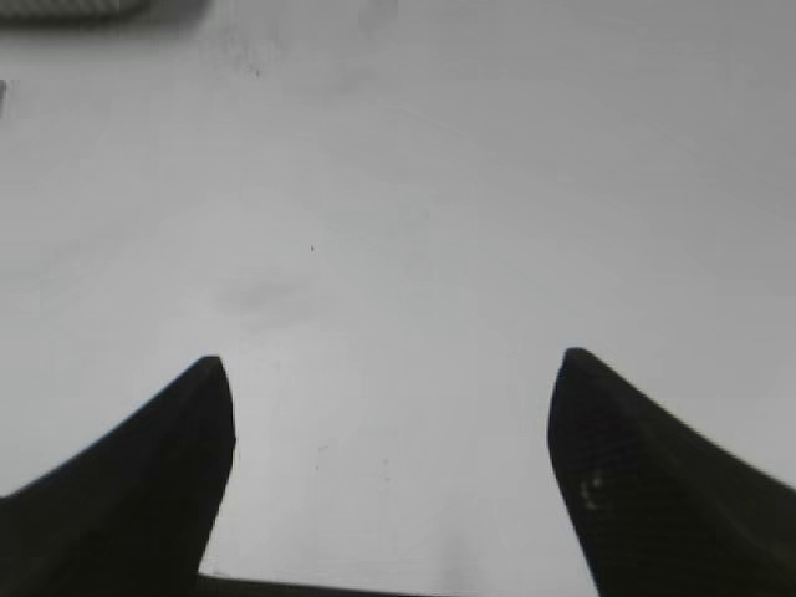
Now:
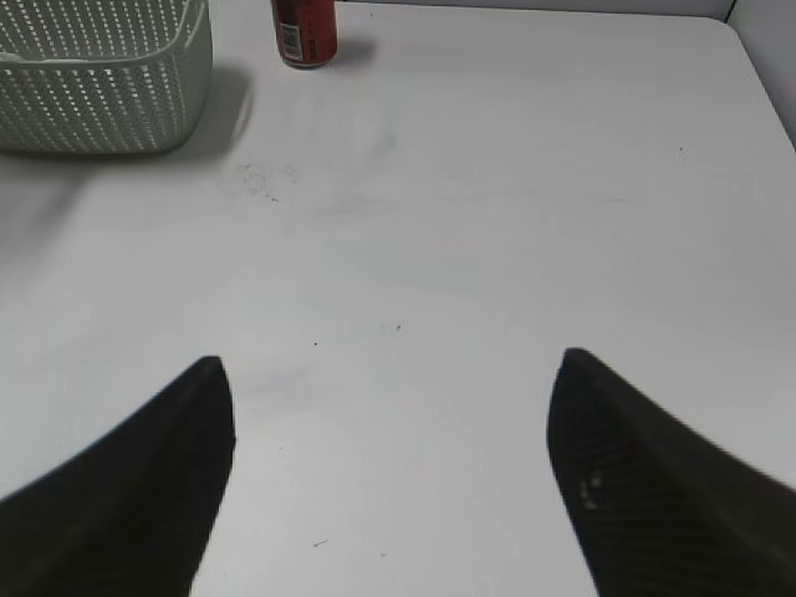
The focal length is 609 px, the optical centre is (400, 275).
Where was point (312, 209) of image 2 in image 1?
[306, 86]
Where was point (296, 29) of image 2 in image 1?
out of view
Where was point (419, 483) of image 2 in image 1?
[429, 398]
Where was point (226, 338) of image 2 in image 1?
[216, 240]
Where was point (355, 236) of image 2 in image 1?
[355, 120]
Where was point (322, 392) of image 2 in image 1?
[324, 301]
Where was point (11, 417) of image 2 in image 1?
out of view
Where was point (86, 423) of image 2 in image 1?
[70, 335]
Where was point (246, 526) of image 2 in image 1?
[249, 444]
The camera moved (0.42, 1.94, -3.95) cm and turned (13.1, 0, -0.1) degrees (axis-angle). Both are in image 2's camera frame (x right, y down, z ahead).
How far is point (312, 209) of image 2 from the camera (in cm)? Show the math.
Same point in image 1: (306, 86)
Lens distortion: small
Without the rotation = (306, 86) rotated by (-13.1, 0, 0.1) degrees = (310, 231)
Parallax in y = 231 - 209 = 22 px
Pixels from centre = 231 - 275 = -44 px
Depth = (focal length * move down - pixels from centre * move ahead) / parallax = (609 * 1.94 - (-44) * (-3.95)) / 22 = (1181.46 - 173.8) / 22 = 1007.66 / 22 = 45.8 cm
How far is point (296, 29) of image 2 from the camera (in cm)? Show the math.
Same point in image 1: out of view, so can't triangulate
Estimated depth ≈ 52.7 cm
